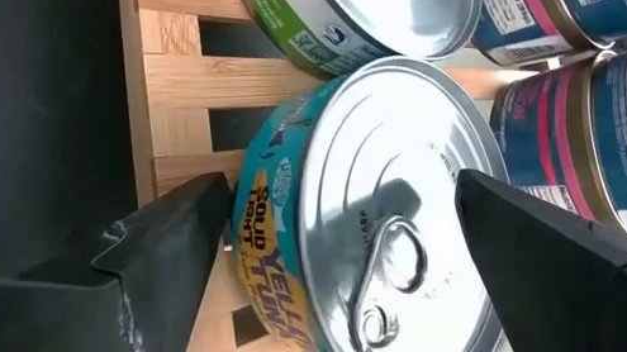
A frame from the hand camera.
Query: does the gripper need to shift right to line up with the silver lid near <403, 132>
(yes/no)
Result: Yes.
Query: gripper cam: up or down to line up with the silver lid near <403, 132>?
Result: Direction: up.
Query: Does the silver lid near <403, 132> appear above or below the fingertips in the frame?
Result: In the frame, the silver lid near <403, 132> is above the fingertips.
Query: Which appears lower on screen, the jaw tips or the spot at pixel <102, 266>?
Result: In the photo, the spot at pixel <102, 266> appears lower than the jaw tips.
